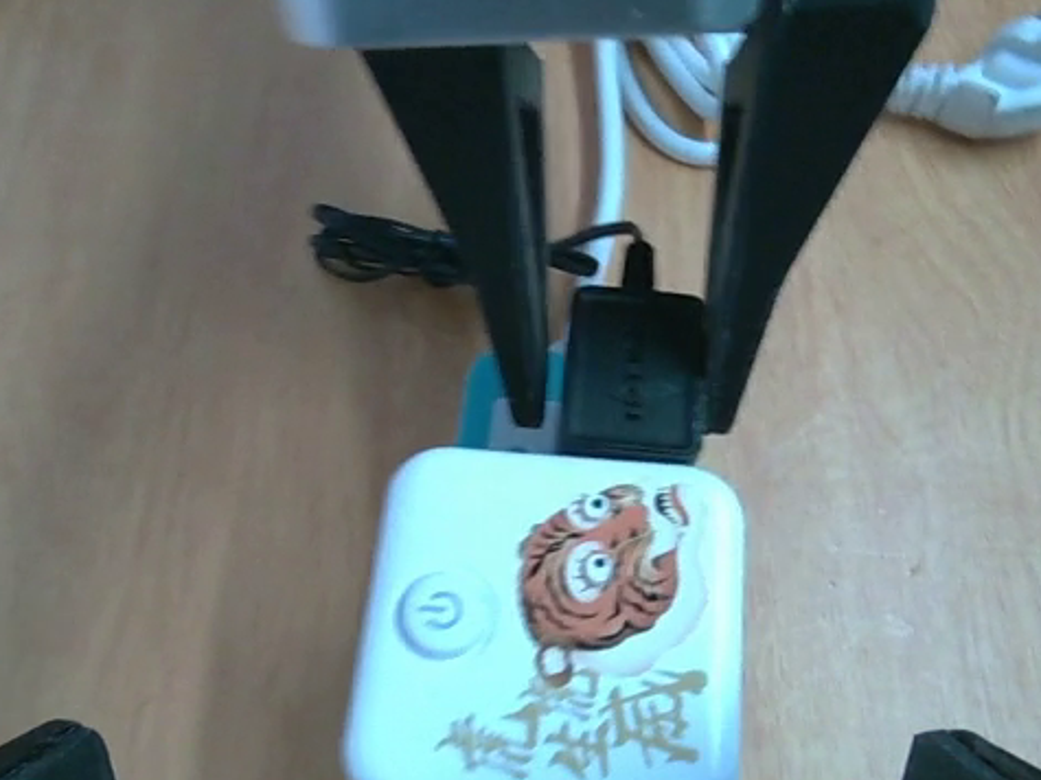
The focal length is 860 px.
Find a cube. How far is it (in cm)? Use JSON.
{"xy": [555, 634], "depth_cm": 12.5}
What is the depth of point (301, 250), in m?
0.263
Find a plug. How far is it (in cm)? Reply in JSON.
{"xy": [636, 371], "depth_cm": 15.5}
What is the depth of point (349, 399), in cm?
24.2
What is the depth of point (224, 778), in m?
0.203
